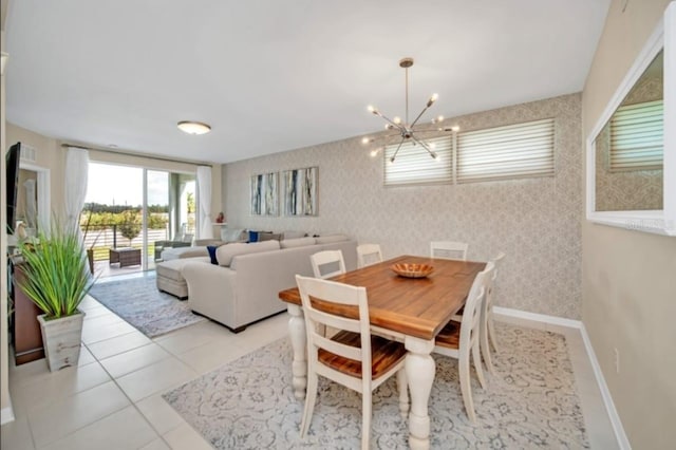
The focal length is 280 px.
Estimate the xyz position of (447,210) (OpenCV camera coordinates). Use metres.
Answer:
(1.52, -0.20, 3.84)

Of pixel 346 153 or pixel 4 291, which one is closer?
pixel 4 291

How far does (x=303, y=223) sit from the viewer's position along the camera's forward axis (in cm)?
565

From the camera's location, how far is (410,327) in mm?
1264

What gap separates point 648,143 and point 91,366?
3.84 m

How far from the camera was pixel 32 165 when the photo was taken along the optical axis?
4.45 meters

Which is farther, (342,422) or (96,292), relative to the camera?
(96,292)

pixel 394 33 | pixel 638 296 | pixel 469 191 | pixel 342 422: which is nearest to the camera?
pixel 638 296

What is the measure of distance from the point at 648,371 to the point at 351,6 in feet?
8.10

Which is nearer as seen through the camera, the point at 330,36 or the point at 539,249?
the point at 330,36

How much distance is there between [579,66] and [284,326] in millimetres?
3817

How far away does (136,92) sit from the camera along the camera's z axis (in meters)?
3.03

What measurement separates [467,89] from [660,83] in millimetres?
2097

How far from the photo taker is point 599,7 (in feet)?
5.93

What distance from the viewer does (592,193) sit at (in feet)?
7.86

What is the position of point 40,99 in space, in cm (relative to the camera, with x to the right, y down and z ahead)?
(-346, -146, 321)

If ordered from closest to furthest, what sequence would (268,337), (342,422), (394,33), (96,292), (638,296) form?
1. (638,296)
2. (342,422)
3. (394,33)
4. (268,337)
5. (96,292)

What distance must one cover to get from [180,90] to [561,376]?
437 centimetres

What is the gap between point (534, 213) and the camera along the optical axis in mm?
3238

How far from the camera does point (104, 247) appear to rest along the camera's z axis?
5.57 m

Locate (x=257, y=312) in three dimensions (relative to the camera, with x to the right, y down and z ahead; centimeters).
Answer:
(-90, 97, 307)

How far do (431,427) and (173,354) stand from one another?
218 centimetres

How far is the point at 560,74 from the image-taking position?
263 cm
